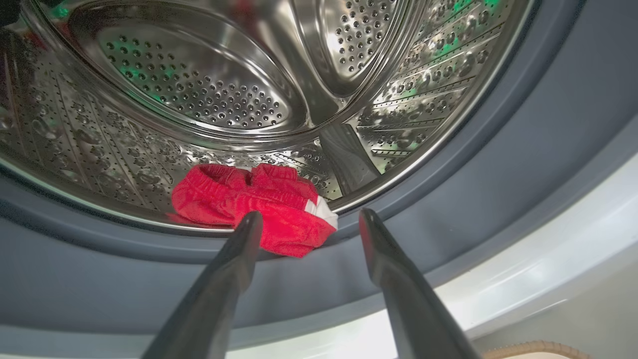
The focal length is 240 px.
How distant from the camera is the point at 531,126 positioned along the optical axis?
0.460ft

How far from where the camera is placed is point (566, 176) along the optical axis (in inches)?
4.70

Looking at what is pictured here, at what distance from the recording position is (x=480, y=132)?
0.17m

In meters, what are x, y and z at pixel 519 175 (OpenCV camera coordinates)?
(0.117, -0.009, 0.139)

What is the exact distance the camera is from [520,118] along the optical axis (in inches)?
5.76

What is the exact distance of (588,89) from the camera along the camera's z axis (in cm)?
11.5

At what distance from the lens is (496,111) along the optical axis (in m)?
0.16

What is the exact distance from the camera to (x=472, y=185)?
0.524 feet

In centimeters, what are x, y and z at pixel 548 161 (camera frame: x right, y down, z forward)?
(12.6, -1.7, 12.9)

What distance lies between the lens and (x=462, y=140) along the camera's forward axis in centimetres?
17.4

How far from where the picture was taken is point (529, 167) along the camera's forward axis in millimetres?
136

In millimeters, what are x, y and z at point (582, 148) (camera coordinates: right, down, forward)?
(133, -22, 116)
